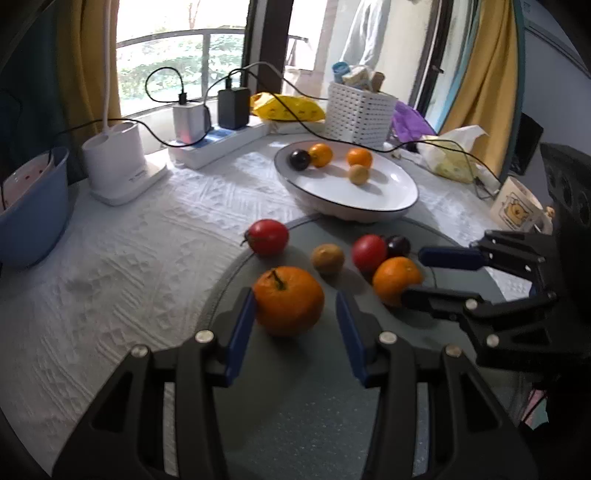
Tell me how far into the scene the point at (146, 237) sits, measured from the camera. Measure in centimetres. 18 centimetres.
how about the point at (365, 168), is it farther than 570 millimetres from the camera No.
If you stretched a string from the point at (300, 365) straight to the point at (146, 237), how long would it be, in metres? 0.17 metres.
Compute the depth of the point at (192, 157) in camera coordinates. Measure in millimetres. 264 millimetres.
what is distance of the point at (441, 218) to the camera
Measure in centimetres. 26 centimetres.
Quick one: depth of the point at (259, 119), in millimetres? 367 millimetres.
